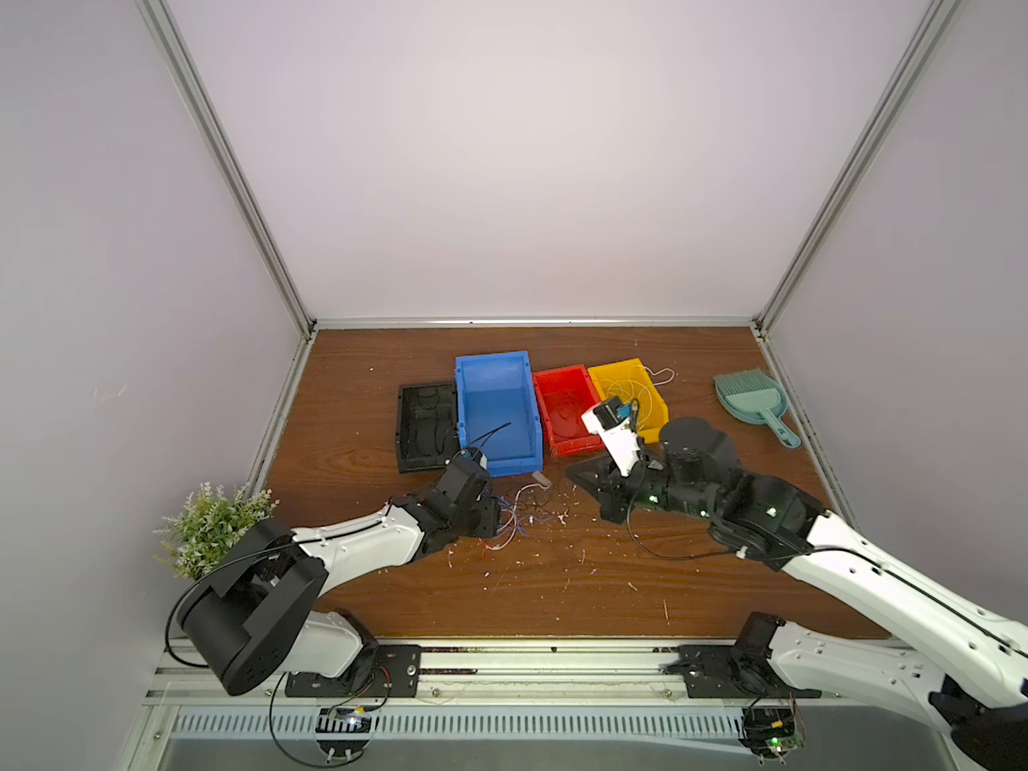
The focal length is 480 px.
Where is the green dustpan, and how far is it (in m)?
(741, 393), 1.084 m
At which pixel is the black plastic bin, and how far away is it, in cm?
(428, 414), 106.7 cm
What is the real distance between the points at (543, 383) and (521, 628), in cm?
45.4
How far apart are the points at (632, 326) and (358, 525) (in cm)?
88.0
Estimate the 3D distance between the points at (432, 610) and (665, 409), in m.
0.57
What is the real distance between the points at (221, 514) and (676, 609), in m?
0.75
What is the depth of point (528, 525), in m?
0.90
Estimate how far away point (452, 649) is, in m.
0.78
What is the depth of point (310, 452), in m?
1.02
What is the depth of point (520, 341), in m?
1.21
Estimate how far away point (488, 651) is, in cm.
78.3
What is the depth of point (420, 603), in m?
0.82
